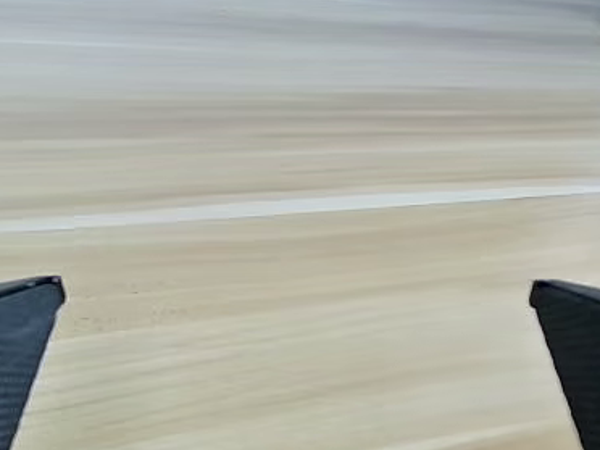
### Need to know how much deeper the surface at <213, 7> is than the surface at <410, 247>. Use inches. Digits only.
8.2

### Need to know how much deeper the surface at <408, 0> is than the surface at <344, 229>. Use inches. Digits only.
12.7

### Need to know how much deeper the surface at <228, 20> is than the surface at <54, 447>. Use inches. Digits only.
11.2

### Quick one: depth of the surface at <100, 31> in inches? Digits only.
14.0

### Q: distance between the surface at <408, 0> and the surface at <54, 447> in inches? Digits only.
21.9

